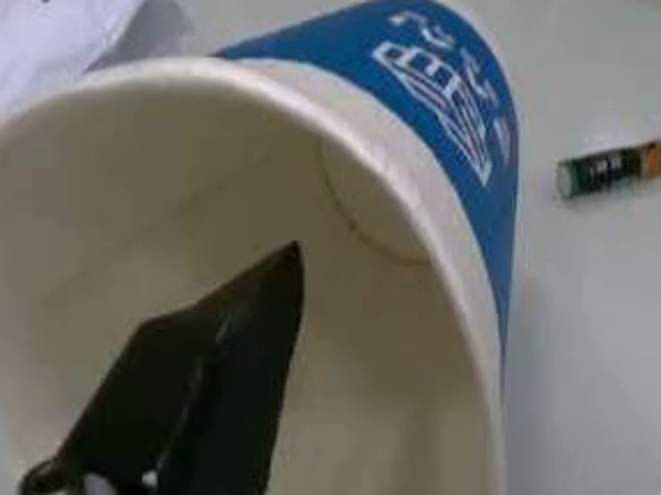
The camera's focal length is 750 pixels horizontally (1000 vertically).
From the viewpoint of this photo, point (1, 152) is 121 millimeters away.
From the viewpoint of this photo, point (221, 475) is 98 millimeters away.
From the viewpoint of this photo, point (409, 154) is 103 millimeters away.
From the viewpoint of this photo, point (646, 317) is 197 millimeters away.
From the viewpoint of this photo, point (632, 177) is 240 millimeters away.
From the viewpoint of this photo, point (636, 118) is 277 millimeters away.
